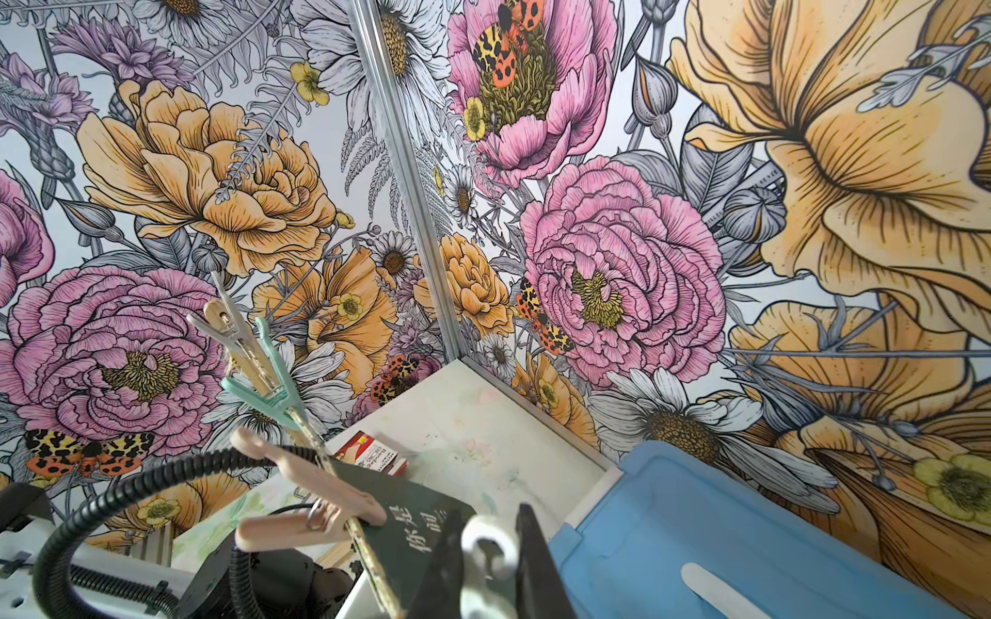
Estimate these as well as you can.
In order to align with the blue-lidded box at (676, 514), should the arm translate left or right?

Measured against the claw, the blue-lidded box lies right.

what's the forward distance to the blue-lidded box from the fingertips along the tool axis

Looking down the gripper's axis, the fingertips are behind the blue-lidded box by 19.1 cm.

